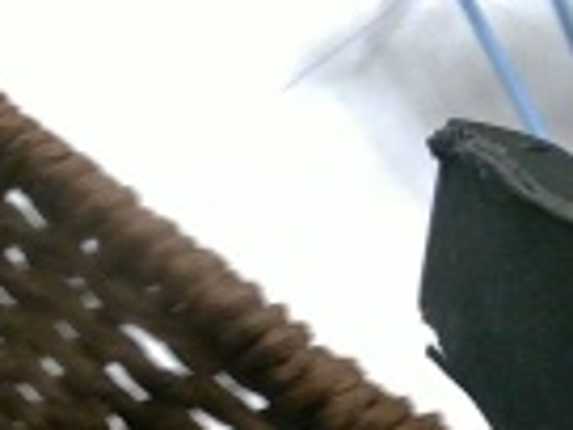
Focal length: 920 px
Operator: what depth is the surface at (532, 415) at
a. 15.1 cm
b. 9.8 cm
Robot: b. 9.8 cm
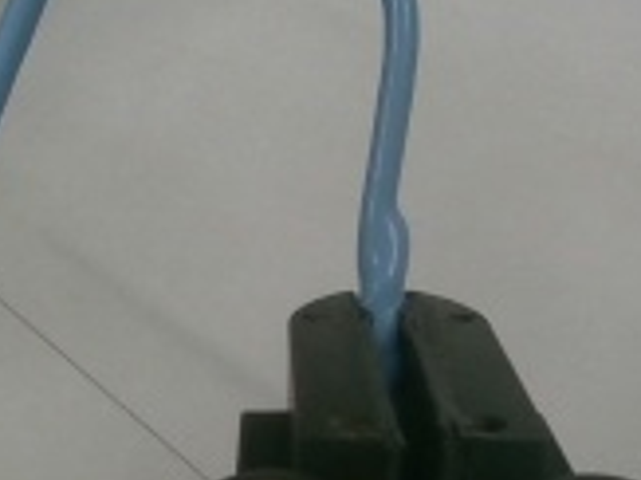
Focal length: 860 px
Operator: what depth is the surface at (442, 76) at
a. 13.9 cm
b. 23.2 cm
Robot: b. 23.2 cm
